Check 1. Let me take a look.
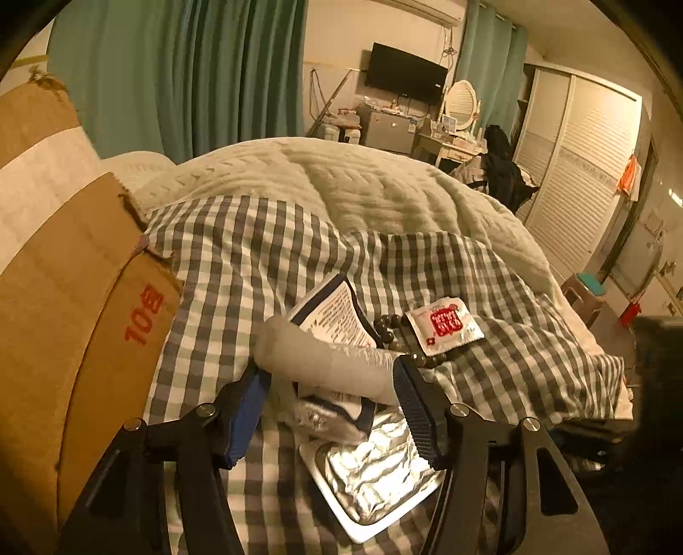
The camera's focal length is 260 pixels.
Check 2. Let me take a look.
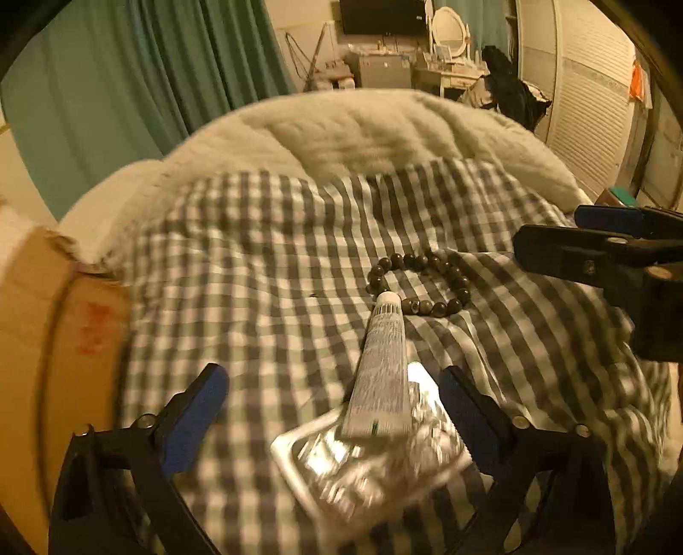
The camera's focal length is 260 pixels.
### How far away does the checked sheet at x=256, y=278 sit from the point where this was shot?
about 19.1 centimetres

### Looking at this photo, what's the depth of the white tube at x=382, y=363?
about 14.1 centimetres

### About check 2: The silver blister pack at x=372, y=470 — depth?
about 11.0 centimetres

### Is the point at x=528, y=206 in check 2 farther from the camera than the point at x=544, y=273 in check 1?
no

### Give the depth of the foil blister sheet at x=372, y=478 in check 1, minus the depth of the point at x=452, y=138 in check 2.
-11.6 centimetres

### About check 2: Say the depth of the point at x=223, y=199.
about 20.2 centimetres

